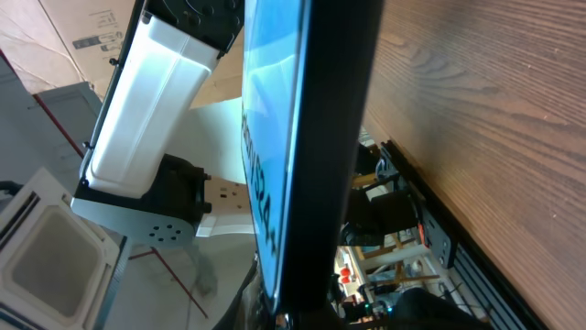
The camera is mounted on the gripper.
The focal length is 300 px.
1. Give me the depth of the point at (x=45, y=243). Give it in cm. Return JSON.
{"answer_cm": 179}
2. What's the camera depth reading for the point at (x=16, y=104), in cm? Return JSON.
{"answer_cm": 270}
3. is the point at (x=461, y=258) more distant from the lens than the point at (x=515, y=237)
Return JSON.
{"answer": true}
4. whats closer to the camera the point at (x=540, y=43) or the point at (x=18, y=162)
Return JSON.
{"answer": "point at (x=540, y=43)"}
5. Depth estimate for the point at (x=240, y=225), please. Give it in cm. Return JSON.
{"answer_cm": 36}
6. Please determine how far apart the point at (x=240, y=225) and the point at (x=540, y=43) are. Give it in cm. Return JSON.
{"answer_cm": 33}
